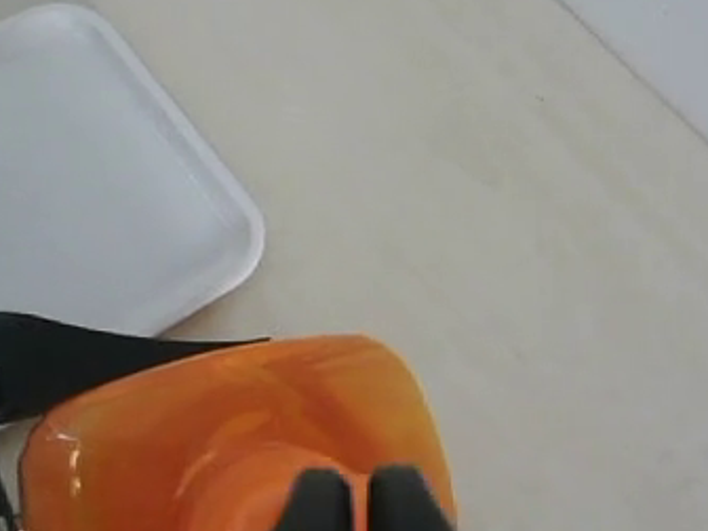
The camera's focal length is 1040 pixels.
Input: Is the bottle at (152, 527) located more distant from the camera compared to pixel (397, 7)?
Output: no
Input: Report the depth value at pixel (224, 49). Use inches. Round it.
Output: Maybe 21 in.
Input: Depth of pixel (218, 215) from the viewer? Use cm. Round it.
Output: The camera is 47 cm from pixel (218, 215).
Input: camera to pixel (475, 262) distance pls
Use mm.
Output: 484 mm.
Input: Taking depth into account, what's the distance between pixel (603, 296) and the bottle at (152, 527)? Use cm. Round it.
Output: My estimate is 30 cm.
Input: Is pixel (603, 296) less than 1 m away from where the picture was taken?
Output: yes
